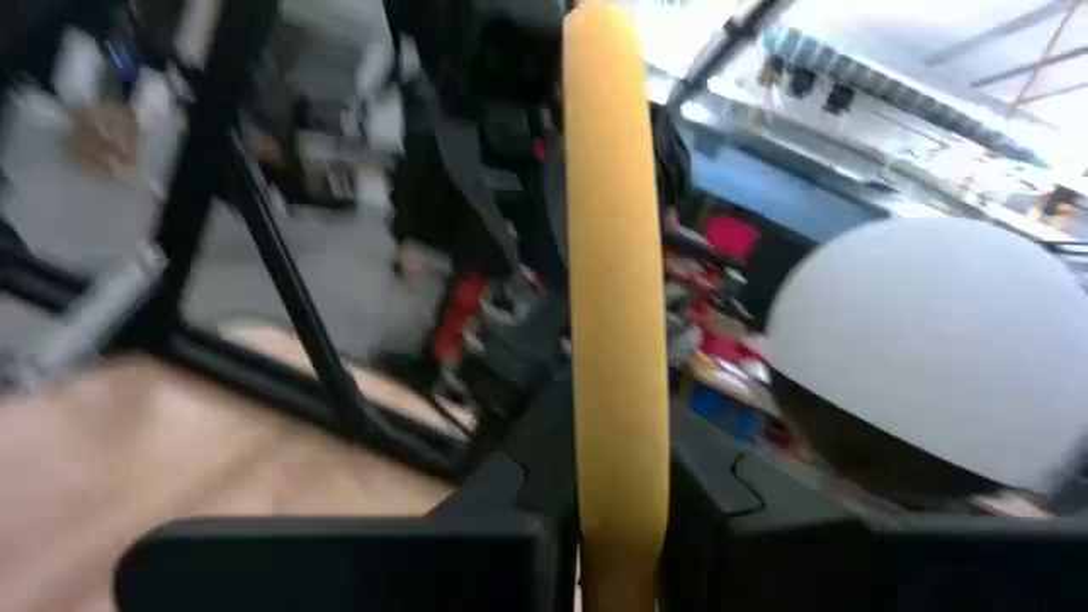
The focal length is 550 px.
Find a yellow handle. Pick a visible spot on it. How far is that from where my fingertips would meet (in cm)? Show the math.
Where the fingertips would meet: pixel (599, 402), depth ≈ 10.9 cm
Yellow handle: pixel (617, 294), depth ≈ 6.3 cm
Ahead = object depth − fingertip depth = 6.3 − 10.9 = -4.6 cm
Right of the fingertips ≈ -0.2 cm
Down from the fingertips ≈ -2.0 cm
Distance = √(ahead² + right² + down²) = √((-4.6)² + (-0.2)² + (-2.0)²) = 5.0 cm
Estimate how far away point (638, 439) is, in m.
0.063
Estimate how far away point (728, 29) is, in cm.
284.9
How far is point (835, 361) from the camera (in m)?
0.355
